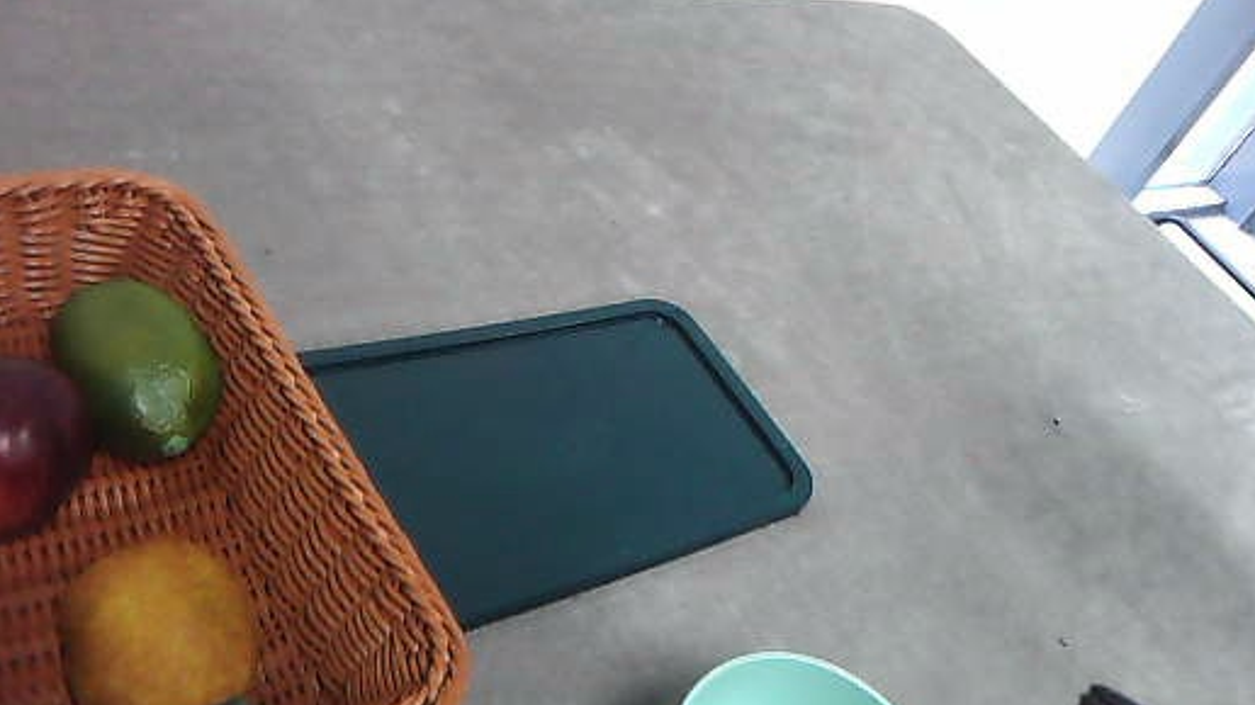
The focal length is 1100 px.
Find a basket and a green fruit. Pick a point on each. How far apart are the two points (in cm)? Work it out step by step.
Basket: at (366, 662), depth ≈ 40.9 cm
Green fruit: at (127, 341), depth ≈ 42.6 cm
Difference across the image ≈ 15.4 cm
Depth difference = 42.6 - 40.9 = 1.7 cm
Distance = √(difference across the image² + depth difference²) = √(15.4² + 1.7²) = 15.5 cm
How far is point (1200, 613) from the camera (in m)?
0.680
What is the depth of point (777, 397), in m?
0.660
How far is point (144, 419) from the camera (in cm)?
42.3
